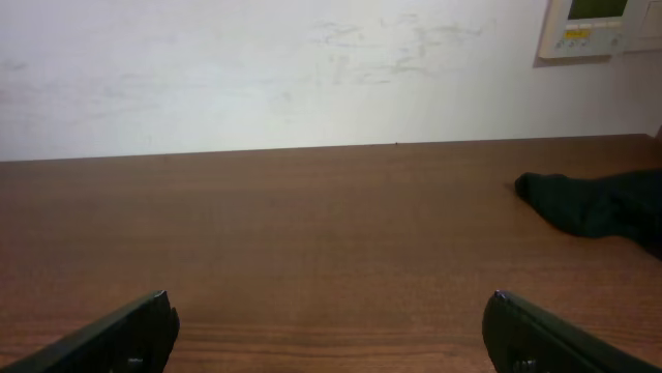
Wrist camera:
> The black fabric @ (607, 206) — how far ahead of the fingertips along the approach axis?
Options: 21 in | 10 in
10 in
> right of the claw: the black fabric @ (607, 206)?
Options: Yes | No
Yes
